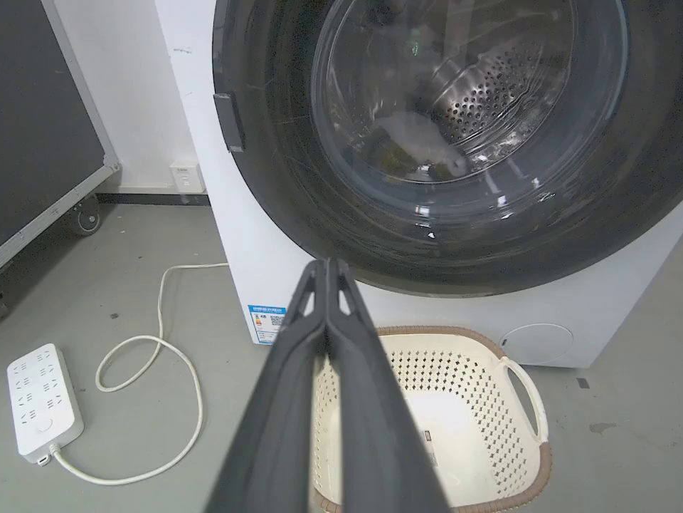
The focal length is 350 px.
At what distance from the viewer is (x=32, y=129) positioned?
0.828m

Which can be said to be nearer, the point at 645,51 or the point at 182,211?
the point at 645,51

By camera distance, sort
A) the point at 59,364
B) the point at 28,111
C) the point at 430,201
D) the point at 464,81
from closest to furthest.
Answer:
the point at 464,81 < the point at 430,201 < the point at 59,364 < the point at 28,111

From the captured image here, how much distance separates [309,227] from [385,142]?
0.485ft

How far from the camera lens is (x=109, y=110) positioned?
1.034 m

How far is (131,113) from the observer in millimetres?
1034

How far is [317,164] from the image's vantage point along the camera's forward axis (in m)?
0.432

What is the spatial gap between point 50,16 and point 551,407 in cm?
146.4

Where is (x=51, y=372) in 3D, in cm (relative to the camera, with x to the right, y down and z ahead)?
(-58.3, 23.2, 65.0)

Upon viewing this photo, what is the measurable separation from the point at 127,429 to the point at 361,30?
71.7cm

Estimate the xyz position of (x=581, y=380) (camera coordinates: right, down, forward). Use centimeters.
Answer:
(45.6, 23.6, 63.7)

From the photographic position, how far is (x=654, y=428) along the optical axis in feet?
1.830

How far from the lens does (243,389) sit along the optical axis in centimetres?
63.5

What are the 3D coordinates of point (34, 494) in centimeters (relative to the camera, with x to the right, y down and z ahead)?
(-49.8, 38.5, 50.1)

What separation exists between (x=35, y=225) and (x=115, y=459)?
2.132 feet

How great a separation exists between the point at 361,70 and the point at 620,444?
0.699 metres

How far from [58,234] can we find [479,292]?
4.180 ft

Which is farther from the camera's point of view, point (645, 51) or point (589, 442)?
point (589, 442)

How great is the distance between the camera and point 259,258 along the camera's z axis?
54.2 cm

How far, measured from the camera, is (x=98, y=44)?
36.45 inches

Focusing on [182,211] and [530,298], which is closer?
[530,298]

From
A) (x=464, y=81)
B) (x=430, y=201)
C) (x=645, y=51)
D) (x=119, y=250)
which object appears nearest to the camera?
(x=645, y=51)

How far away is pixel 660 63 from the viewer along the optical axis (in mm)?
307
